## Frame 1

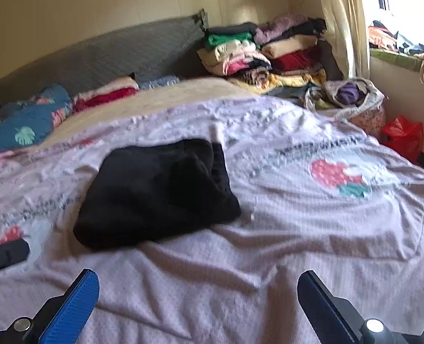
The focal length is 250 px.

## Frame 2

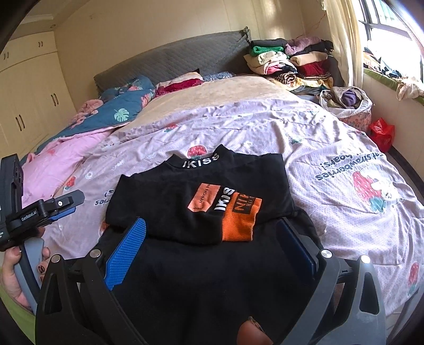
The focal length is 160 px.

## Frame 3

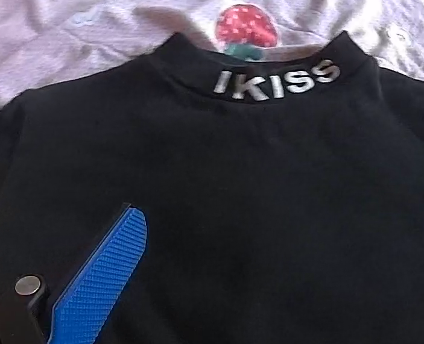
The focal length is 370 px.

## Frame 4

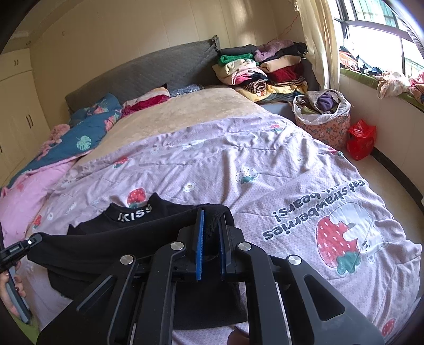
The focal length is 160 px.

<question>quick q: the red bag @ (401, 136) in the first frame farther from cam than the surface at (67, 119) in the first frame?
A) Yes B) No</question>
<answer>B</answer>
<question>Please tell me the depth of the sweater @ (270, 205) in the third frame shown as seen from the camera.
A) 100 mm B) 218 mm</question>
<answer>B</answer>
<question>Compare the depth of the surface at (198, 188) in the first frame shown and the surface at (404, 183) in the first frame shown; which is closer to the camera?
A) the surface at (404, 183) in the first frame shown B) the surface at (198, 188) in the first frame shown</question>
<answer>B</answer>
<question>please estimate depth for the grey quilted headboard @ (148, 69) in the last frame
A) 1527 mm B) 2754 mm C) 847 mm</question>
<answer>A</answer>
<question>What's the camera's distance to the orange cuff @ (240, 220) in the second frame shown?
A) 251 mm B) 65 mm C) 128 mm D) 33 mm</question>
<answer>A</answer>
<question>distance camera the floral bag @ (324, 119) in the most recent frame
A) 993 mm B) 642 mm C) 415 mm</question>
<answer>A</answer>
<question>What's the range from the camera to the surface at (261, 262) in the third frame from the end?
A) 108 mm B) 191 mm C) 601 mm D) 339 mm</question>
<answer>B</answer>
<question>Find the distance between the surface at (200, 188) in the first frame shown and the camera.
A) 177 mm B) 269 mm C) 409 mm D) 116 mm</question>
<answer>B</answer>
